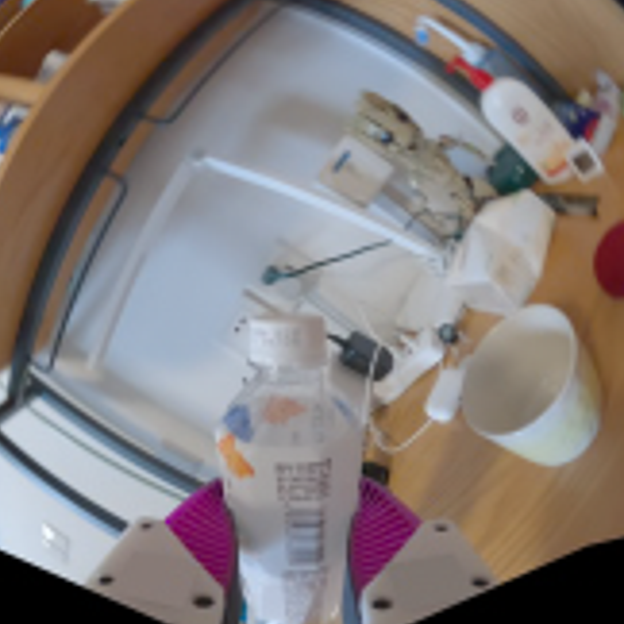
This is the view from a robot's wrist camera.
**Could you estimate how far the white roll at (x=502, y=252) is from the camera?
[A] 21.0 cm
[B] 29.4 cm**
B

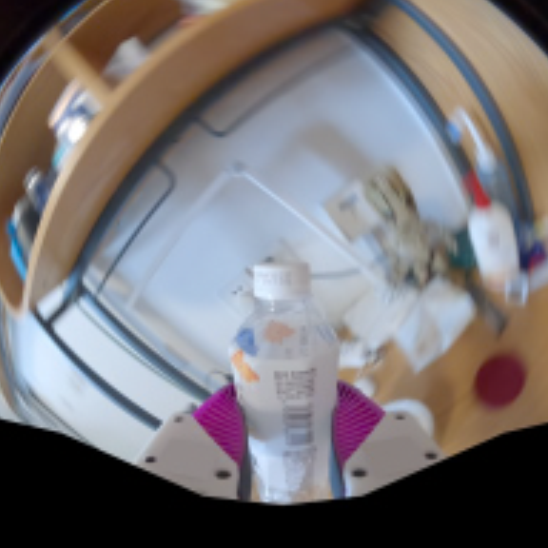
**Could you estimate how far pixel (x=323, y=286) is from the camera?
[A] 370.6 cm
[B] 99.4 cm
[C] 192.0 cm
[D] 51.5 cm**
D

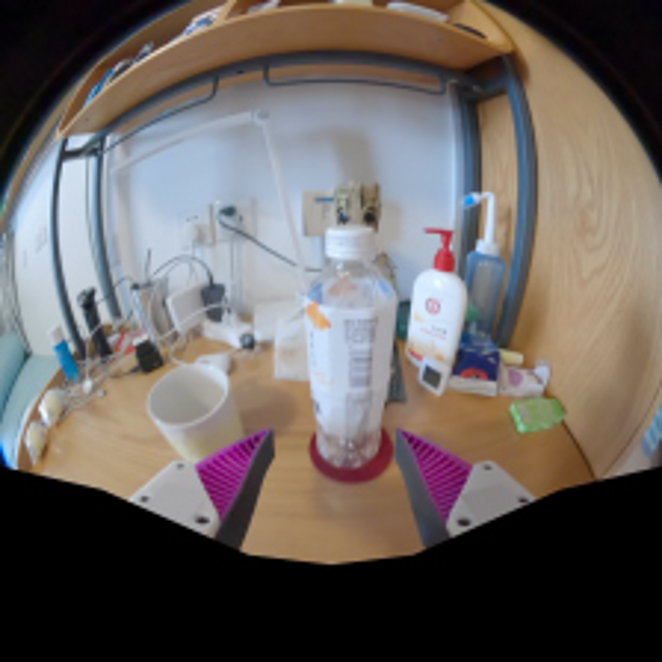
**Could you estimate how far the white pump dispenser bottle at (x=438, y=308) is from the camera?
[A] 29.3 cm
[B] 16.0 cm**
A

